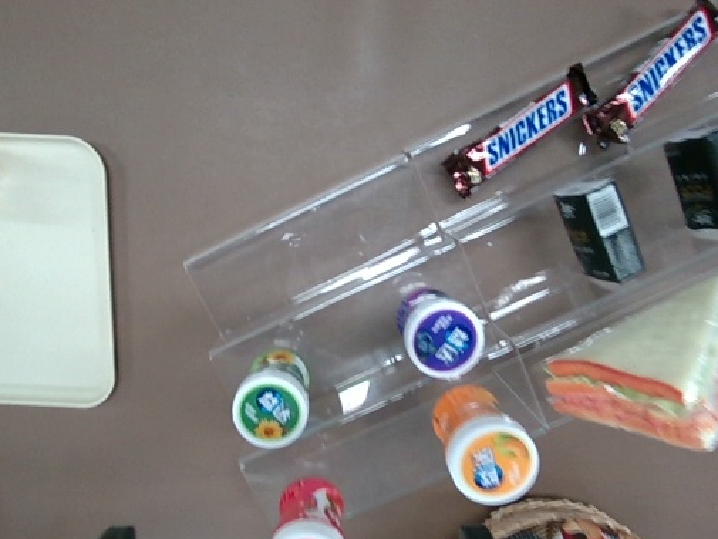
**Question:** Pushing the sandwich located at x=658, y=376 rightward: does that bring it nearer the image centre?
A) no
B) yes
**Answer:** A

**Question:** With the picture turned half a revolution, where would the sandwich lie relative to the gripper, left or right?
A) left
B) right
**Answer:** A

